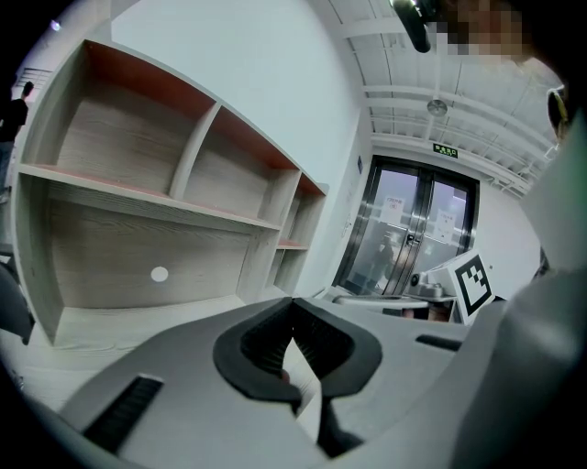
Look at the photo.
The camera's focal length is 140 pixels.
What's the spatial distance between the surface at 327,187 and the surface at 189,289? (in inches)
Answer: 28.0 in.
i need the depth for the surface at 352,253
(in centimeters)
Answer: 222.8 cm.
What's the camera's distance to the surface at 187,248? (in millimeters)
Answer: 345 mm.
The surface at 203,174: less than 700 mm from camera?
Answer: Yes.
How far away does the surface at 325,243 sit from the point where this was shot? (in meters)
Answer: 1.323 m.
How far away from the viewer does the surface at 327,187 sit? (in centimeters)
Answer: 64.7 cm.
